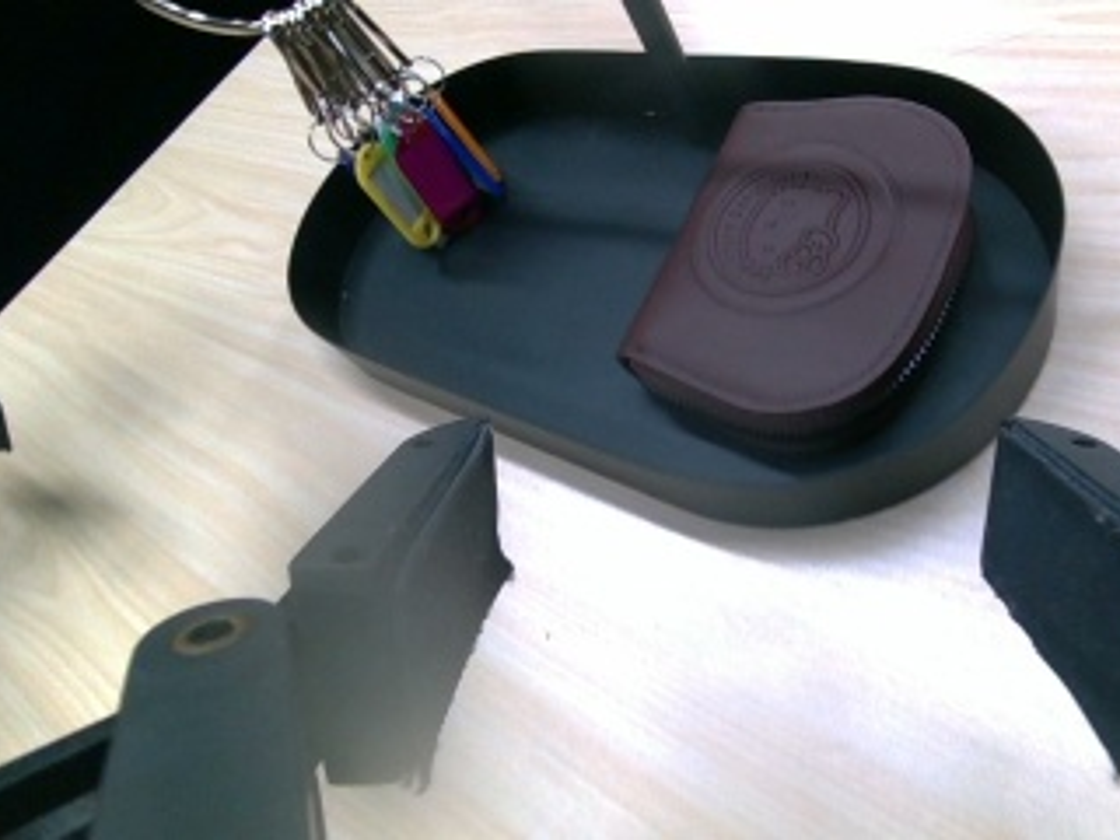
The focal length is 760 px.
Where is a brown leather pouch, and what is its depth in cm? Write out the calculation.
Position in the image: (796, 302)
Edge pixels: (732, 430), (896, 102)
Span in pixels = sqrt((896 - 732)^2 + (430 - 102)^2) = 367 px
Physical span ≈ 11.1 cm
Distance = focal length * physical span / span in pixels = 760 * 11.1 / 367 = 23.0 cm
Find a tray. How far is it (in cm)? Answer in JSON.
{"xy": [481, 323], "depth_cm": 29.4}
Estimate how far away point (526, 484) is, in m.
0.25
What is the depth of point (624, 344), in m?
0.23
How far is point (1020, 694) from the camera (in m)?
0.17
